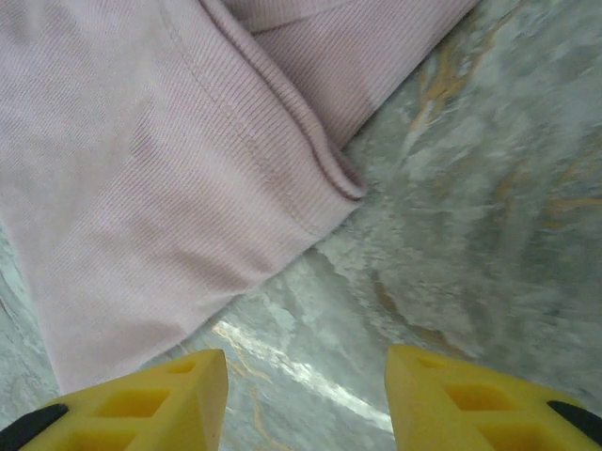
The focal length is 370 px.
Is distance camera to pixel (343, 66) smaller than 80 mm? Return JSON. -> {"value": false}
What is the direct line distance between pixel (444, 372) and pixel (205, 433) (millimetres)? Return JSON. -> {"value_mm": 51}
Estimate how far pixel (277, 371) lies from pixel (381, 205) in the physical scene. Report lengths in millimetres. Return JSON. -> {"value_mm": 74}
